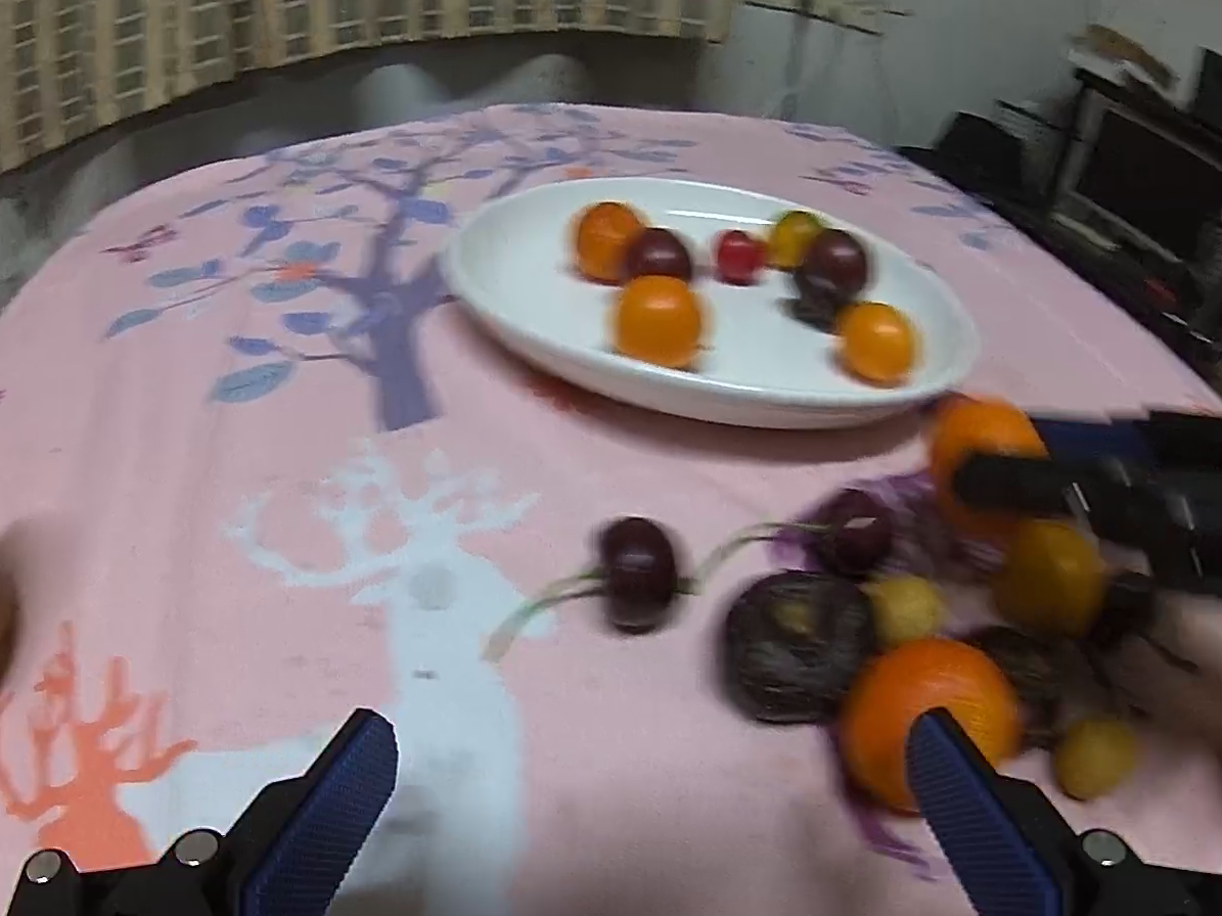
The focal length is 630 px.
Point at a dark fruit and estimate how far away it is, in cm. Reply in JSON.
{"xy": [798, 637], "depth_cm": 15.4}
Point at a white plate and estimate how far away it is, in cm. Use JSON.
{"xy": [769, 369], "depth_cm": 25.9}
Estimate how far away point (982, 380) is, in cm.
28.9
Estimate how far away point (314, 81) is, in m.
0.696
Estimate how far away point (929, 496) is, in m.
0.224
